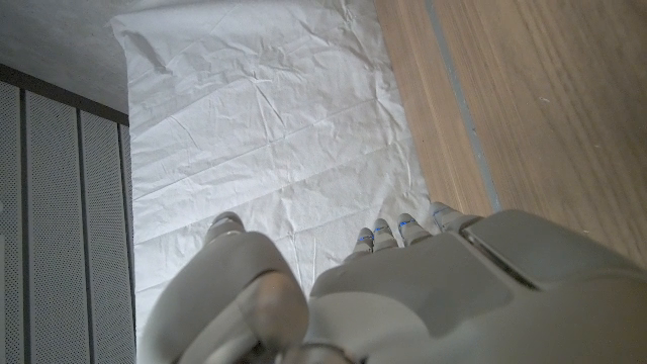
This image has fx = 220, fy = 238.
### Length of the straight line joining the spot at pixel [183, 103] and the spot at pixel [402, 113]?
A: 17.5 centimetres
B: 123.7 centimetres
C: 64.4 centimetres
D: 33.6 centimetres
C: 64.4 centimetres

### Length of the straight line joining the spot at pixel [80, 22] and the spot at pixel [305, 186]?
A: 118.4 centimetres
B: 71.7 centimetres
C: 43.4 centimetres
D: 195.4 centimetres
A: 118.4 centimetres

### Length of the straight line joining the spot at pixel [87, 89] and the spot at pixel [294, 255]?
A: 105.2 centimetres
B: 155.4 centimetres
B: 155.4 centimetres

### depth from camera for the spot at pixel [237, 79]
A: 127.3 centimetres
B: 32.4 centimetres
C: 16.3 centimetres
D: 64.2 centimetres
D: 64.2 centimetres

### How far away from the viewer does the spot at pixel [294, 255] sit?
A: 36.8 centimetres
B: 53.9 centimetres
B: 53.9 centimetres

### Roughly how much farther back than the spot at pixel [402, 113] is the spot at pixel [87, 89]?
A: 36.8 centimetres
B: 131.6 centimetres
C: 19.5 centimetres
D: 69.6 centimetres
D: 69.6 centimetres

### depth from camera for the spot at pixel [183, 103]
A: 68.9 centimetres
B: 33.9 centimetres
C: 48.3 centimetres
A: 68.9 centimetres

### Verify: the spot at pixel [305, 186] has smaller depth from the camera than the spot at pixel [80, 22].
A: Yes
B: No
A: Yes

